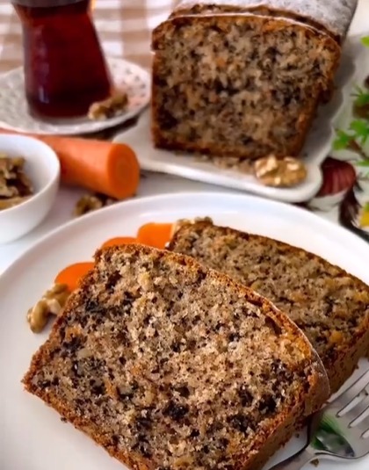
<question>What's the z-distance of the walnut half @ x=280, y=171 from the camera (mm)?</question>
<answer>613 mm, roughly.</answer>
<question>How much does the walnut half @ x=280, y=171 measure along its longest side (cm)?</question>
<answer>It measures roughly 2.9 cm.</answer>
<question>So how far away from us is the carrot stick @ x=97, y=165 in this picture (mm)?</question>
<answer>It's roughly 612 mm from the lens.</answer>
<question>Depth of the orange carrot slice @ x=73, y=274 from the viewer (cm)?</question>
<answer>It's about 55.7 cm away.</answer>
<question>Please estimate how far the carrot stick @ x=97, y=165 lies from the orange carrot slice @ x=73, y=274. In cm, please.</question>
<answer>Looks like 8.0 cm.</answer>
